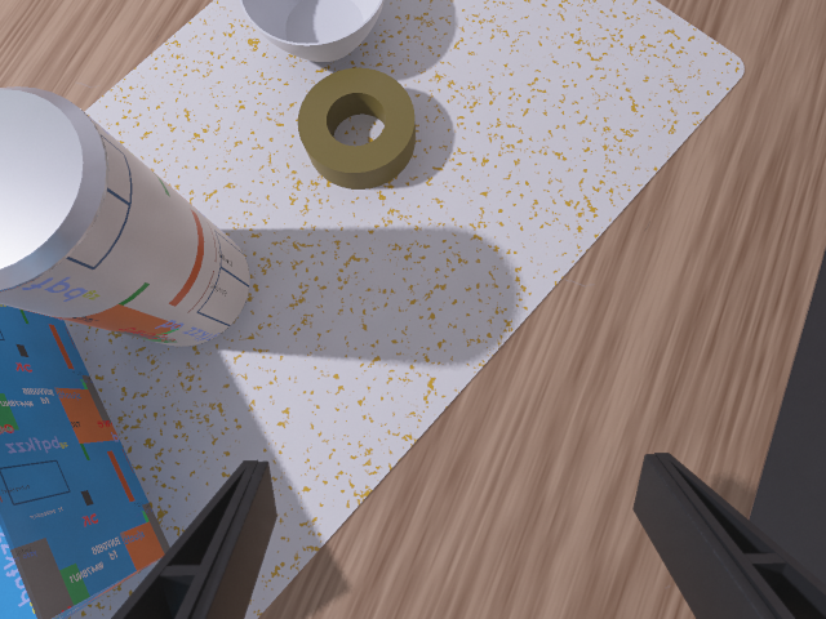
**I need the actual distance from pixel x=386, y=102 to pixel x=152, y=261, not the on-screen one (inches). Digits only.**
6

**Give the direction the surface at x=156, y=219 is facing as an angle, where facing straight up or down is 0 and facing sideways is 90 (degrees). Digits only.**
90

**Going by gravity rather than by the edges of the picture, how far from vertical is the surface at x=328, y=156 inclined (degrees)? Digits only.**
90

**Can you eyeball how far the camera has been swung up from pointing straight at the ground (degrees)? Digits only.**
12

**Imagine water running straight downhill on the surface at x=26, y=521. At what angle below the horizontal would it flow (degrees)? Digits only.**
90

